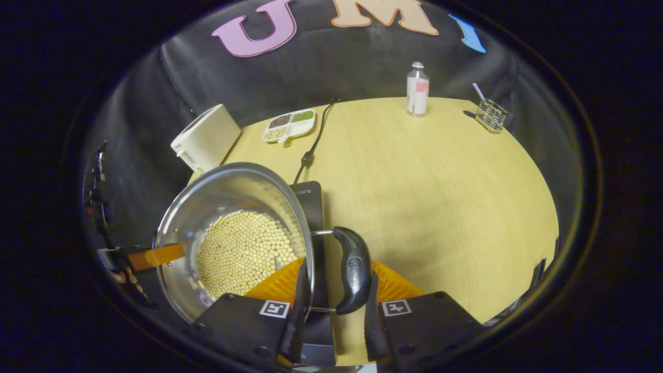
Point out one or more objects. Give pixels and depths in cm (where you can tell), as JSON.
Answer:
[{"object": "cord", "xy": [308, 155]}, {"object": "bottle", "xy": [417, 96], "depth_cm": 34.2}, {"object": "tabletop", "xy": [440, 181], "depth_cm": 27.5}, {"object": "wire basket", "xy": [490, 115]}]

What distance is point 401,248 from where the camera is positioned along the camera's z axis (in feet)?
0.736

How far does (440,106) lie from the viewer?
43.4 centimetres

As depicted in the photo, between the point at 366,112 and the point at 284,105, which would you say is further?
the point at 284,105

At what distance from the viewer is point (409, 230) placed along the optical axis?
0.782 ft

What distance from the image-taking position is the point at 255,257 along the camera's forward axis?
18.6 cm

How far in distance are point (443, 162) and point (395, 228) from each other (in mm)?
199

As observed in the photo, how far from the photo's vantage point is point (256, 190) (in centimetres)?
19.8

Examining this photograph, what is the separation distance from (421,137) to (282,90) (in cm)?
49.8

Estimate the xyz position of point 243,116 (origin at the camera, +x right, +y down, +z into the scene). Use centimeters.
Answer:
(-35.5, -34.2, 54.3)

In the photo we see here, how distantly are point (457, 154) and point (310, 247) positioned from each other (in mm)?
385

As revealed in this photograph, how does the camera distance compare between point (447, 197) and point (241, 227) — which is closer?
point (241, 227)

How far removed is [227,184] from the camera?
205 mm

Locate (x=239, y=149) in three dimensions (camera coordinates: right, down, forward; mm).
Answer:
(-303, -155, 471)

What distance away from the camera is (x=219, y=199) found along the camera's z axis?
0.724 feet

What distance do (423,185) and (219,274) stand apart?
0.378 metres

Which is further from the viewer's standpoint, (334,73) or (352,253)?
(334,73)

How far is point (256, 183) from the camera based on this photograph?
18.8cm
